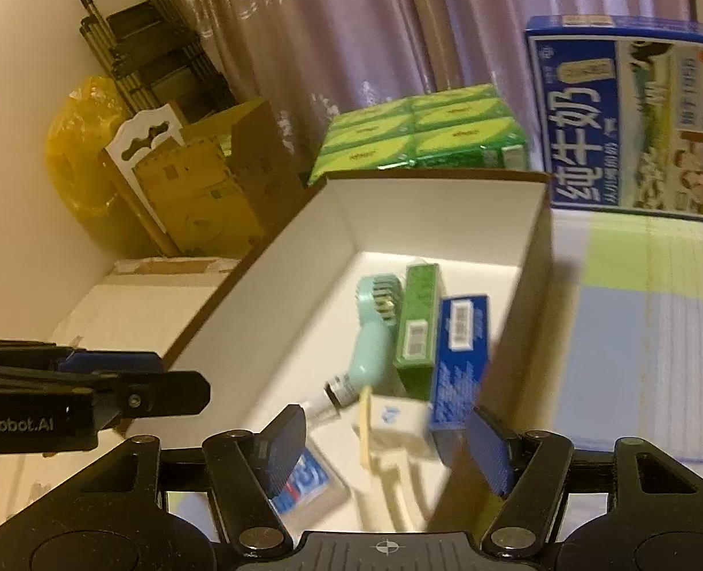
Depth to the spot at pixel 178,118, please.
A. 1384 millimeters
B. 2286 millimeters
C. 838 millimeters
A.

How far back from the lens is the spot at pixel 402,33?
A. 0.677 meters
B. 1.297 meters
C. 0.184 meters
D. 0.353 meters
B.

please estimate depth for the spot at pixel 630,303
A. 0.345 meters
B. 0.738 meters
A.

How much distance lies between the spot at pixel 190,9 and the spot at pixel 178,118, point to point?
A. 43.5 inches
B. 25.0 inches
B.

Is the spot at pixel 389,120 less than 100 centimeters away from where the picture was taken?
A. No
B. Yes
B.

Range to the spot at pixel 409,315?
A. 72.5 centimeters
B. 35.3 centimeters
B.

